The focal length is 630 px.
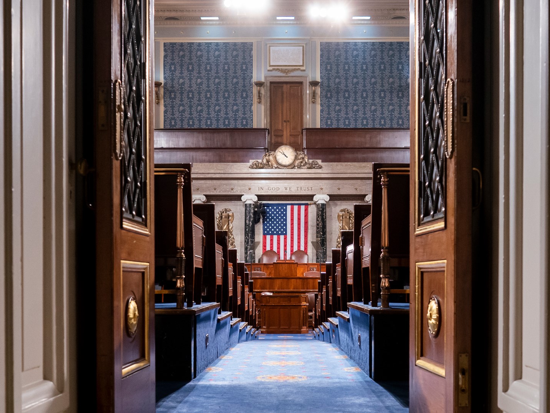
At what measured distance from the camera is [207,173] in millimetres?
15114

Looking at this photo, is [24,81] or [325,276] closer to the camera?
[24,81]

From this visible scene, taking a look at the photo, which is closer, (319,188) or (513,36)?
(513,36)

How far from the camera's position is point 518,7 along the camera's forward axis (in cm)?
184

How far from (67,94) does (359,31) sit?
1453cm

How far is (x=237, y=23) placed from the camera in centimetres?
1572

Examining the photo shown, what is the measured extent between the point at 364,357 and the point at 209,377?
104cm

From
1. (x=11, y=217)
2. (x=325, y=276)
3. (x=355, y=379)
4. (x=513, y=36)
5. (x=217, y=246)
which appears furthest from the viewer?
(x=325, y=276)

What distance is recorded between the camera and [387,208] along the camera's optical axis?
4.17 meters

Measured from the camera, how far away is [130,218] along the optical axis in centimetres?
222

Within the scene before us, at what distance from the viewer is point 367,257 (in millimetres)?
4740

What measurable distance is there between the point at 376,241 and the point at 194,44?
12396 mm

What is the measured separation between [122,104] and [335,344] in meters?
4.81

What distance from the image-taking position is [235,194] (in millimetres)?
15206

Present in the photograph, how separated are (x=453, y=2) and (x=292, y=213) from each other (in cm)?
1317

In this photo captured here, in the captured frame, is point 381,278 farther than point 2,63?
Yes

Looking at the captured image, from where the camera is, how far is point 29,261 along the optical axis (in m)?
1.69

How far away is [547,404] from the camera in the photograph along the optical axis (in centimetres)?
138

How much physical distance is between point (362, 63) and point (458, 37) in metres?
14.0

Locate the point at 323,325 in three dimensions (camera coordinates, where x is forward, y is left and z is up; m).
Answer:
(7.72, -0.60, -1.46)

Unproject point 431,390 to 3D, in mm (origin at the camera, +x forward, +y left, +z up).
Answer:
(2200, -551, -647)

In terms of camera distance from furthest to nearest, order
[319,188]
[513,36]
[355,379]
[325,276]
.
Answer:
1. [319,188]
2. [325,276]
3. [355,379]
4. [513,36]

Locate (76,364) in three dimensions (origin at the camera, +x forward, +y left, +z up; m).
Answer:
(1.96, 0.62, -0.49)
